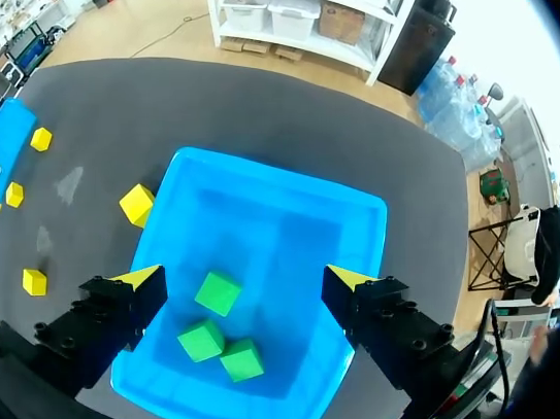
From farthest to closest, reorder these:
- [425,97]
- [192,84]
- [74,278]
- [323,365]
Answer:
1. [425,97]
2. [192,84]
3. [74,278]
4. [323,365]

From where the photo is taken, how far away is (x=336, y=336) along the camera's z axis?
0.152 m

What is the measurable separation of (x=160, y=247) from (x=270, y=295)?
0.356 ft

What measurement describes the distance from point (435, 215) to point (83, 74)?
2.250ft

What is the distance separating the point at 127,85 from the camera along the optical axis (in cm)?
24.3

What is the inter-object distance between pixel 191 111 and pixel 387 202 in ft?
0.864

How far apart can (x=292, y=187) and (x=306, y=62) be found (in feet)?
4.640

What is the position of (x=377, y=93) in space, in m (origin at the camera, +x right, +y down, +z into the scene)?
(0.669, -0.740, 1.182)

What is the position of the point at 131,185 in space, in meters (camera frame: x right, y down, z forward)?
(-0.171, -0.025, 0.210)

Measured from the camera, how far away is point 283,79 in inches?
10.34

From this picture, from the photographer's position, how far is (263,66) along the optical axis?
3.796 feet

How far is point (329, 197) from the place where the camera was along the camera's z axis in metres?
0.152

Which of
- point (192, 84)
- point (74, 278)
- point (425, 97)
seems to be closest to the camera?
point (74, 278)

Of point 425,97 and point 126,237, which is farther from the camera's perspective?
point 425,97

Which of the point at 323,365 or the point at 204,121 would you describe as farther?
the point at 204,121

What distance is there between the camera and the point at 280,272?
201 millimetres

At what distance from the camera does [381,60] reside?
990 mm

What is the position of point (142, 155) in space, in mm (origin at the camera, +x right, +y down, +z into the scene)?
(-164, -63, 220)

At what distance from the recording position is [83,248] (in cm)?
18.4

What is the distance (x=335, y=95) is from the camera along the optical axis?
0.865 feet

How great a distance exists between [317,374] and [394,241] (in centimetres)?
16.1

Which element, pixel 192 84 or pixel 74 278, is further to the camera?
pixel 192 84

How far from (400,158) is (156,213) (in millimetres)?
282
